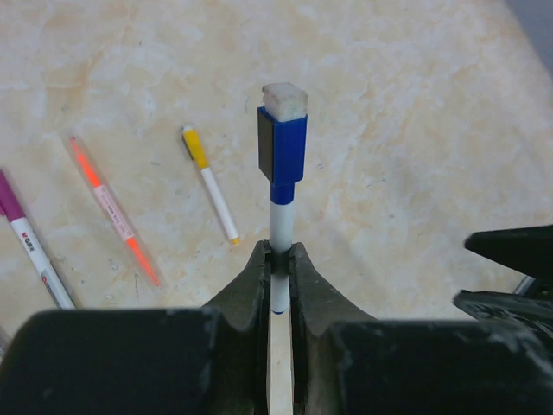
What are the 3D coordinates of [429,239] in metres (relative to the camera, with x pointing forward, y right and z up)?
(0.379, 0.167, -0.035)

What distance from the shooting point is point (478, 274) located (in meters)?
0.40

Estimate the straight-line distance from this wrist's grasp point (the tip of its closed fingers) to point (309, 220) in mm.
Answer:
187

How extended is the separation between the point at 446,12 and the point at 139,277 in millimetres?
475

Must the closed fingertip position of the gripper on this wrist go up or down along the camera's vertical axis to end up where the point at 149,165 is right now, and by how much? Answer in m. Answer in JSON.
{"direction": "up", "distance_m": 0.056}

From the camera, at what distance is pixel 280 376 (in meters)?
0.31

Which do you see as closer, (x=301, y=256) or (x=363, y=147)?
(x=301, y=256)

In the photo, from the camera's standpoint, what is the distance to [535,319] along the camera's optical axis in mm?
160

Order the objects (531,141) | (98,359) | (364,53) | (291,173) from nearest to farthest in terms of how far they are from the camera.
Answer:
(98,359), (291,173), (364,53), (531,141)

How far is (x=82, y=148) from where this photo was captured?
27.5 centimetres

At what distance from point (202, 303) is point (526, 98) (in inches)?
19.58

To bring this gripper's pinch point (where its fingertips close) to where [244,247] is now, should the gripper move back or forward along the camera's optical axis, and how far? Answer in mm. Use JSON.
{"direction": "forward", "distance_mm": 161}

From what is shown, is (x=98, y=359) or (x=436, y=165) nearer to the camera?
(x=98, y=359)

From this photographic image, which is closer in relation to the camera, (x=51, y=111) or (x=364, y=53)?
(x=51, y=111)

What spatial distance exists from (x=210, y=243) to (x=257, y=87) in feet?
0.52

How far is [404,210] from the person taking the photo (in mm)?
373

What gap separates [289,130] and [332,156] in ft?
0.85

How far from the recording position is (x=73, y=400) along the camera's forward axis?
3.0 cm

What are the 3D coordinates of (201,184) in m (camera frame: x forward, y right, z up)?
(0.304, -0.071, 0.021)

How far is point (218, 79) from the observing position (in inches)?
12.59

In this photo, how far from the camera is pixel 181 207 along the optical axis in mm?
296

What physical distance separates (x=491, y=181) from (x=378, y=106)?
0.592ft

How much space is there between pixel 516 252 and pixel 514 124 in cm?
33.2

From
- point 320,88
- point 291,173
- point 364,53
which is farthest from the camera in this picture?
point 364,53

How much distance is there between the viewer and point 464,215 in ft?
1.31

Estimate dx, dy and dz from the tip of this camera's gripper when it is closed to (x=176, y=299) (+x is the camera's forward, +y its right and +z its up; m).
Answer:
(0.137, -0.090, -0.059)

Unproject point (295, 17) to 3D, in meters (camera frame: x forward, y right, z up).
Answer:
(0.355, 0.016, 0.201)
